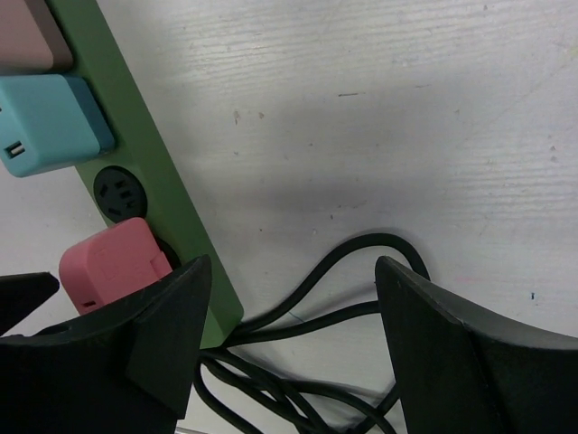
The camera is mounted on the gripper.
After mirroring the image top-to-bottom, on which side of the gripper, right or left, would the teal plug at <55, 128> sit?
left
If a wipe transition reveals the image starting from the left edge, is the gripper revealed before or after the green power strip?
after
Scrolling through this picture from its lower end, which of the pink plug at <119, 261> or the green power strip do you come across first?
the pink plug
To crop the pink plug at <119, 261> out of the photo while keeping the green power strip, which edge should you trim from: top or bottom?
bottom
